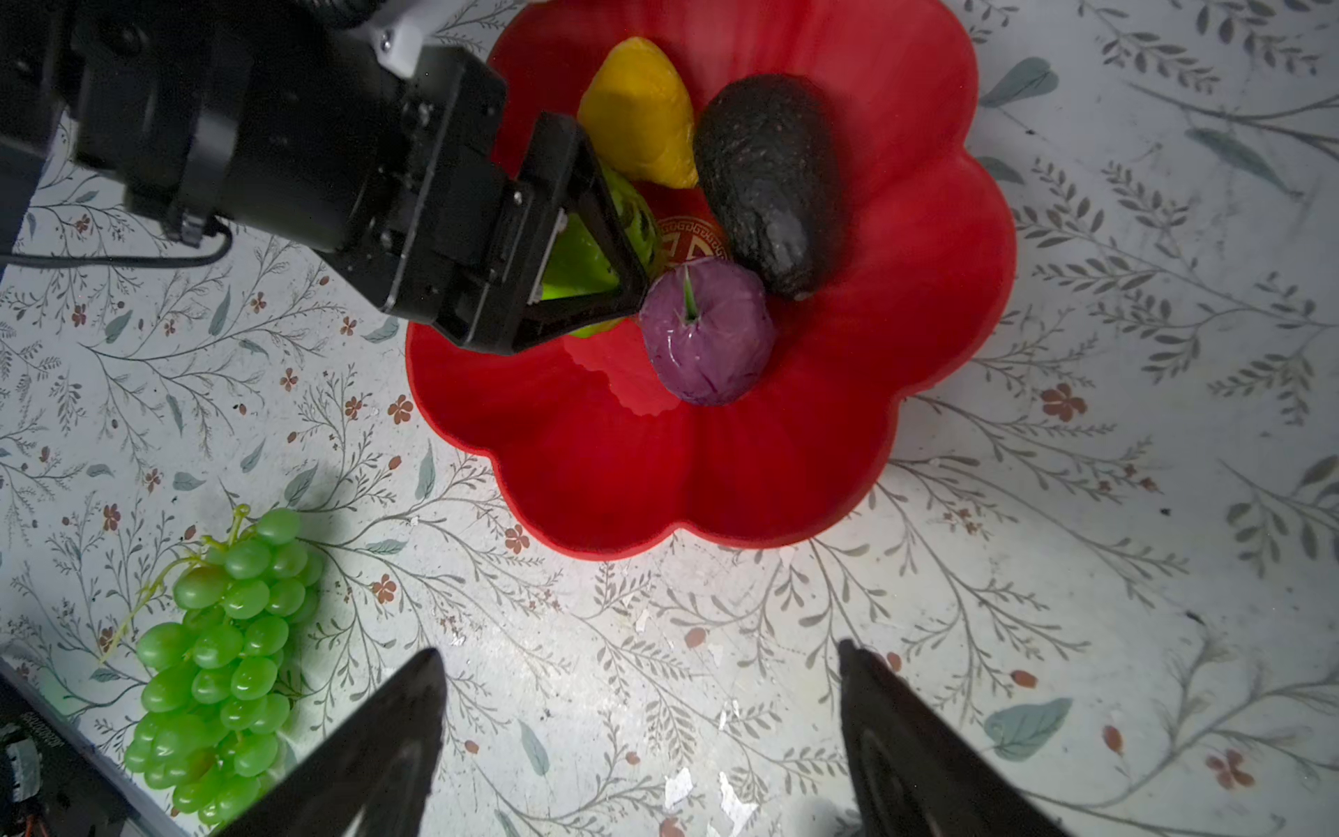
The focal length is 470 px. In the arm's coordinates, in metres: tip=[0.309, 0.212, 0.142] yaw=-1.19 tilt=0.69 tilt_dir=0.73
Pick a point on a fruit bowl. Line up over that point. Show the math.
Fruit bowl: at (621, 466)
Going straight down, the gripper lands at: (718, 575)
Gap right in the picture: about -0.040 m
Gap up in the picture: about 0.047 m
Picture right, in the arm's axes = (cos(yaw), sin(yaw)) = (cos(-1.19), sin(-1.19)) = (0.372, -0.928)
Picture up, in the arm's axes = (-sin(yaw), cos(yaw)) = (0.928, 0.372)
Move = gap right * picture right + gap up * picture up = -0.040 * (0.372, -0.928) + 0.047 * (0.928, 0.372) = (0.029, 0.055) m
Goal = tip + move = (0.309, 0.212) + (0.029, 0.055) = (0.338, 0.267) m
Length of the move = sqrt(0.029^2 + 0.055^2) = 0.062 m
Lined up before the move (within 0.02 m)? 0.062 >= 0.02, so no
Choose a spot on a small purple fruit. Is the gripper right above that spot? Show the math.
Small purple fruit: at (708, 333)
Going straight down, the gripper lands at: (718, 575)
Gap right in the picture: about 0.005 m (measured in the arm's xy plane; from this camera angle, the point appears left of the landing spot)
Gap up in the picture: about 0.094 m
Picture right, in the arm's axes = (cos(yaw), sin(yaw)) = (cos(-1.19), sin(-1.19)) = (0.372, -0.928)
Picture up, in the arm's axes = (-sin(yaw), cos(yaw)) = (0.928, 0.372)
Move = gap right * picture right + gap up * picture up = 0.005 * (0.372, -0.928) + 0.094 * (0.928, 0.372) = (0.089, 0.030) m
Goal = tip + move = (0.309, 0.212) + (0.089, 0.030) = (0.398, 0.242) m
Length of the move = sqrt(0.089^2 + 0.030^2) = 0.094 m
Lined up (within 0.02 m)? 0.094 >= 0.02, so no
